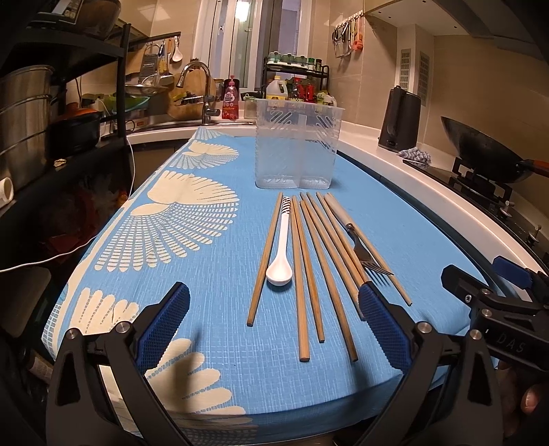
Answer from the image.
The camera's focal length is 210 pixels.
the surface at 294,367 depth value = 11.3 centimeters.
depth of the surface at 149,257 = 18.2 centimeters.
the surface at 181,297 camera distance = 10.2 centimeters.
Distance (the surface at 441,217, the surface at 181,297) = 39.6 centimeters.
spatial distance the surface at 294,367 to the surface at 149,257 = 16.5 centimeters.
the surface at 344,206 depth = 32.5 centimeters.
